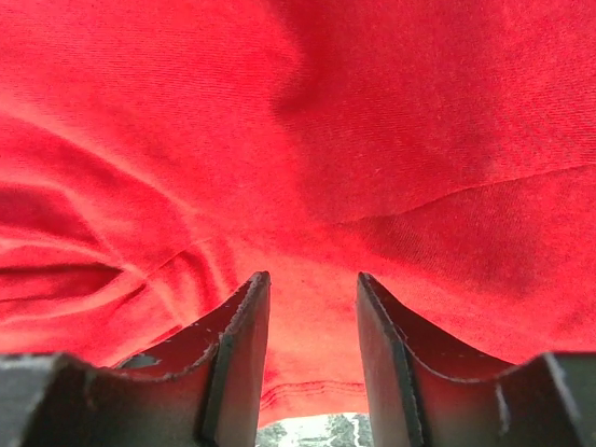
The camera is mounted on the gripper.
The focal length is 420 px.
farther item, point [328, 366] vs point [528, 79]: Point [328, 366]
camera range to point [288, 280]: 7in
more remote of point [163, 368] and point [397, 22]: Point [397, 22]
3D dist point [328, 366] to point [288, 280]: 2in
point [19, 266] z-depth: 8in
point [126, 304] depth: 7in
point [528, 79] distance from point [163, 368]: 5in
